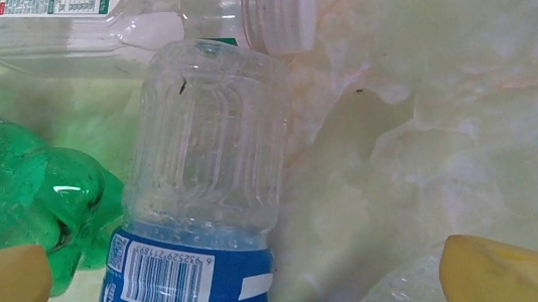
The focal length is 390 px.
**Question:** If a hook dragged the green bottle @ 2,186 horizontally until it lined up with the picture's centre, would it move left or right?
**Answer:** Right

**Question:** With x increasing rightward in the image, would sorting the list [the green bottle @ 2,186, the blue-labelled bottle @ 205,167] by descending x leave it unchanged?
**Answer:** No

